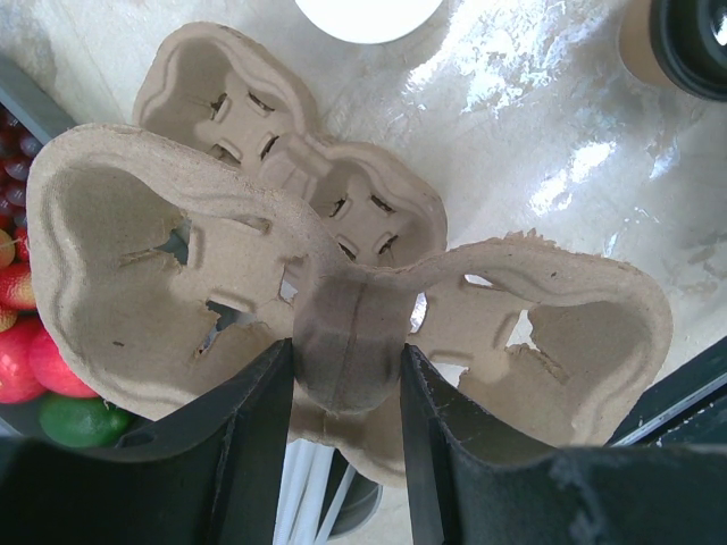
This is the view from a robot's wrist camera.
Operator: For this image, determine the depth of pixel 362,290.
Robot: ~134 mm.
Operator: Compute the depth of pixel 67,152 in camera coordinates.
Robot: ~122 mm.
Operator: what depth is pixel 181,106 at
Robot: ~287 mm.
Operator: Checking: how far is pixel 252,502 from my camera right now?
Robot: ~88 mm.
